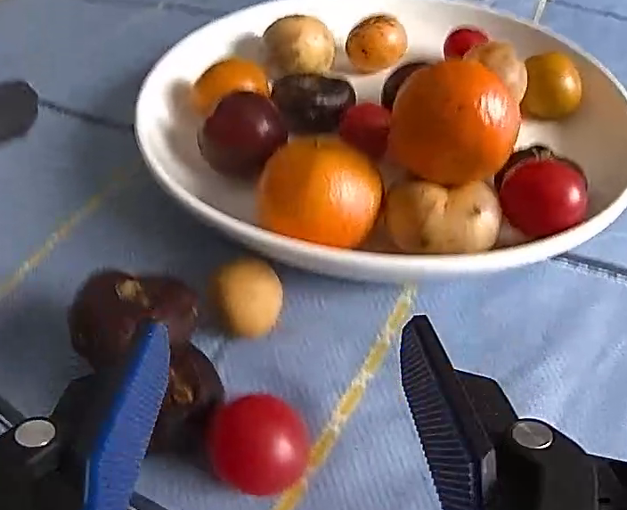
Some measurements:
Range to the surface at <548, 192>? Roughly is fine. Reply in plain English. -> The surface at <548, 192> appears at a camera distance of 19 centimetres.
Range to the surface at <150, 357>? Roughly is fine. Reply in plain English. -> The surface at <150, 357> appears at a camera distance of 11 centimetres.
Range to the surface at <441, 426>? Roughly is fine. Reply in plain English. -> The surface at <441, 426> appears at a camera distance of 9 centimetres.
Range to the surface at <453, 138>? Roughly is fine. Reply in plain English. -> The surface at <453, 138> appears at a camera distance of 18 centimetres.
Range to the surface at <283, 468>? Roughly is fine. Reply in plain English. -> The surface at <283, 468> appears at a camera distance of 15 centimetres.
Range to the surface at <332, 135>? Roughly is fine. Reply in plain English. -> The surface at <332, 135> appears at a camera distance of 27 centimetres.
